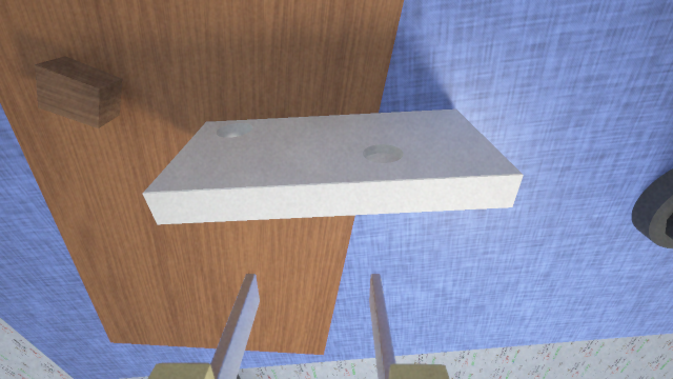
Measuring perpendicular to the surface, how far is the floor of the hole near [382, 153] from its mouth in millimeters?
6 millimetres

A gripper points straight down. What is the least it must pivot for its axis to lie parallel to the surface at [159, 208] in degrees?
90°

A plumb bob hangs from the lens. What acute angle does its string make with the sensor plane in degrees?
56°

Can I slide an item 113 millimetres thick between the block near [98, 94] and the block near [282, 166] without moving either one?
nope

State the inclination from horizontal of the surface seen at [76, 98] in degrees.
0°

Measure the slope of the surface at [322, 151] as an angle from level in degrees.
90°

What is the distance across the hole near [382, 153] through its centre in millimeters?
23 millimetres

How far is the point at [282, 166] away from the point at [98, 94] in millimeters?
131 millimetres

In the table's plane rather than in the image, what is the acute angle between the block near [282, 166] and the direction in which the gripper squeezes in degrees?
2°

